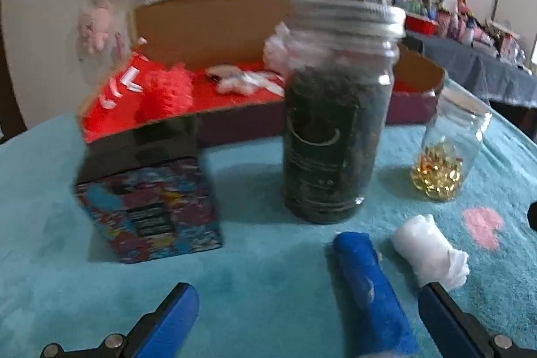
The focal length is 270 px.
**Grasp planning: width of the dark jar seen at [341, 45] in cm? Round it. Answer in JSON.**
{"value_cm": 5}

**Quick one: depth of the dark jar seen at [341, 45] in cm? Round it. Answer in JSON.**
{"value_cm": 9}

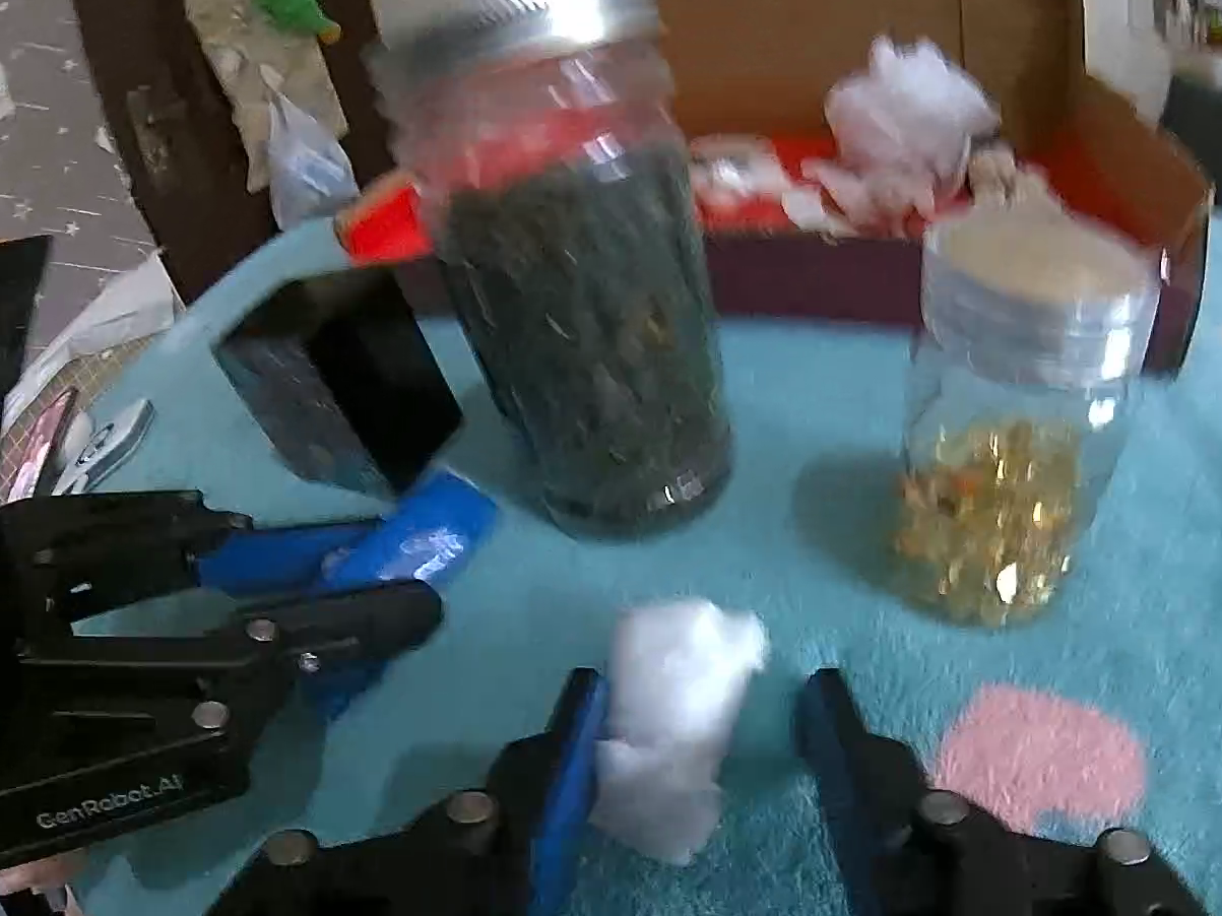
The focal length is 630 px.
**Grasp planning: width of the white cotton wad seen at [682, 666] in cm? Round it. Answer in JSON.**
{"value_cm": 2}

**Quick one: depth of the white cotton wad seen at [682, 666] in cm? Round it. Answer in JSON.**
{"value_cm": 11}

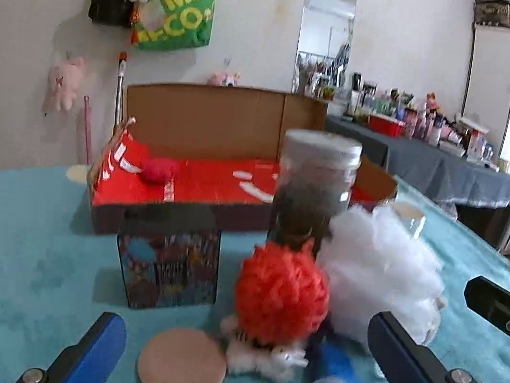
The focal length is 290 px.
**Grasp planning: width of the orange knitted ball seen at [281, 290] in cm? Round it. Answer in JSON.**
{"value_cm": 5}

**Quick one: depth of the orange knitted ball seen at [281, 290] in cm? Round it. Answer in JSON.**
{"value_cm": 15}

